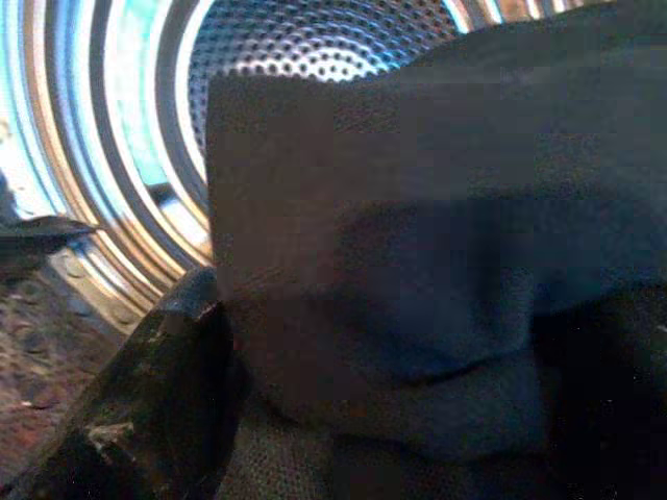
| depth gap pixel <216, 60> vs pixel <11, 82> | 7.3 cm |
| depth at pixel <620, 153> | 6.5 cm |
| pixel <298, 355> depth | 6.6 cm |
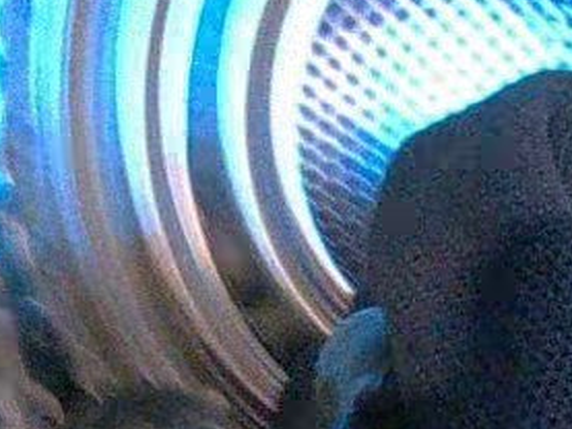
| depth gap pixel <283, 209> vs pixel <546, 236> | 44.9 cm |
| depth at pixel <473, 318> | 6.1 cm |
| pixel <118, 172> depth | 46.3 cm |
